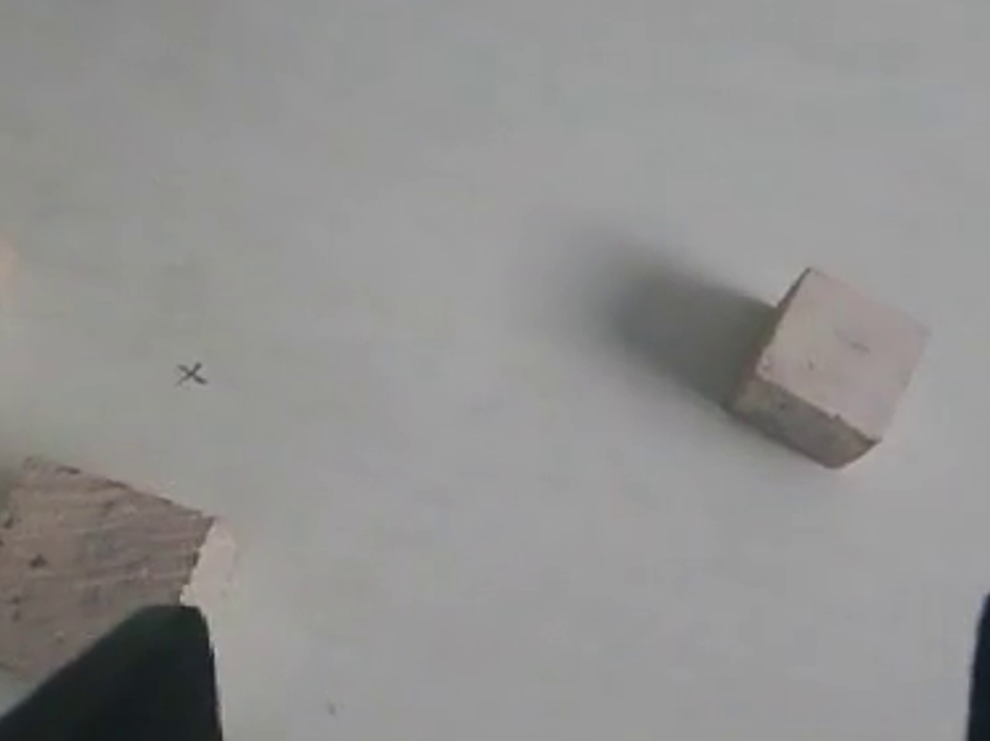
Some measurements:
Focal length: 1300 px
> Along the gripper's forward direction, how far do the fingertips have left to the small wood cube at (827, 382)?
23.6 cm
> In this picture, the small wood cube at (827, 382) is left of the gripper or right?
Right
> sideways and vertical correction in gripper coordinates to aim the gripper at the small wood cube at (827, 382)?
Right 7.1 cm; down 6.8 cm
